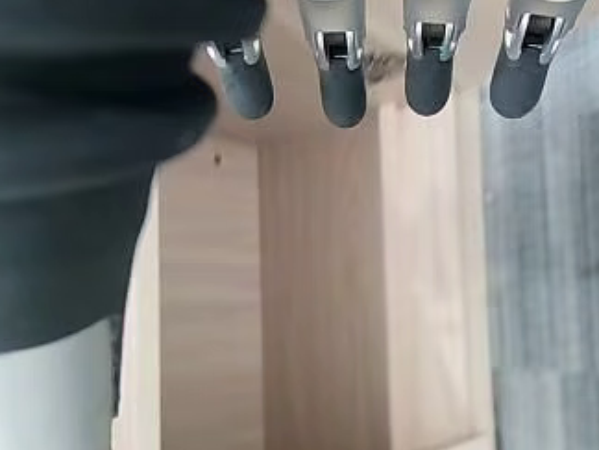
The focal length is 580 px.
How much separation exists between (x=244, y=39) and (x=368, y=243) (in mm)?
683

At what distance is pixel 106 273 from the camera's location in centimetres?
6.2

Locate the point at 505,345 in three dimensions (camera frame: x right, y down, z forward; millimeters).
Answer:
(251, 146, 694)

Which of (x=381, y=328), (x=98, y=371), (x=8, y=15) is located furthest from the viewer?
(x=381, y=328)

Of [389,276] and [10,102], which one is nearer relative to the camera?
[10,102]

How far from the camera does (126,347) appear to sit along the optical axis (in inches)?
15.59

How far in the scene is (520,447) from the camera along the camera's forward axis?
2.199 feet

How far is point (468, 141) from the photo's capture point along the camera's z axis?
2.406 feet

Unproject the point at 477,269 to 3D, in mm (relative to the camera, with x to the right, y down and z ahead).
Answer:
(222, 55, 712)

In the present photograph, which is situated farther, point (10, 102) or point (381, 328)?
point (381, 328)

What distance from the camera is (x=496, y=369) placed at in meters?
0.698

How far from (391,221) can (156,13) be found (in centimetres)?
68.6

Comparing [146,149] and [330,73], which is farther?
[330,73]

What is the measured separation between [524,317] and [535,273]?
55 mm

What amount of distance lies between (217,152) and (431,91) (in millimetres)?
615

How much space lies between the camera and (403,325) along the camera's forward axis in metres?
0.701

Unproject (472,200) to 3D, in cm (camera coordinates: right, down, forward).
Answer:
(21.7, -3.0, 72.4)

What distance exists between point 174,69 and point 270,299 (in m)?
0.787

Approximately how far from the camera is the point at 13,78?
0.046m

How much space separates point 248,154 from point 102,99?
780mm

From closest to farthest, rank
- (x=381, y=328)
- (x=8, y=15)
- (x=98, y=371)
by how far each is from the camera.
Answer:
(x=8, y=15) → (x=98, y=371) → (x=381, y=328)

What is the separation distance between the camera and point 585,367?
63.5 cm

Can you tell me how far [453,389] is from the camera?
2.161ft
